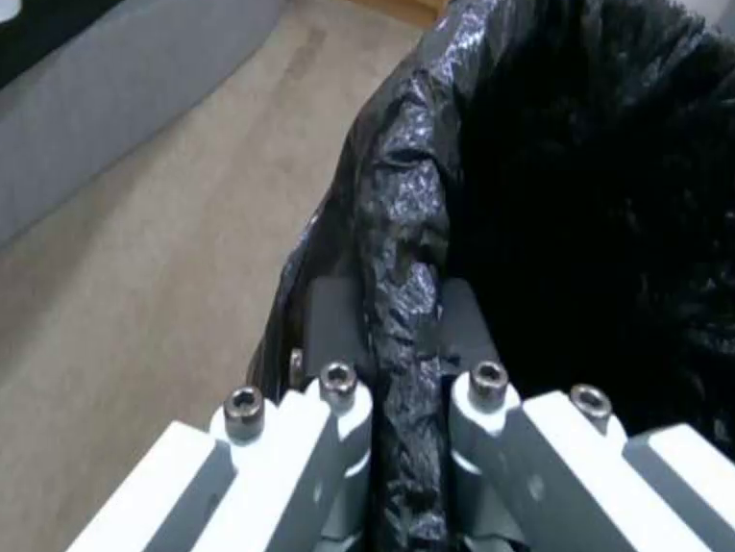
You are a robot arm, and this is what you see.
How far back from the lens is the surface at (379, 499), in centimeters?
9.3cm
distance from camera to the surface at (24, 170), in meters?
0.570m
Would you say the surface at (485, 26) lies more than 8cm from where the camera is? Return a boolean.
True
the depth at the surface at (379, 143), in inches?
4.8in
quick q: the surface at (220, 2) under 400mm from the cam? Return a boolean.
False
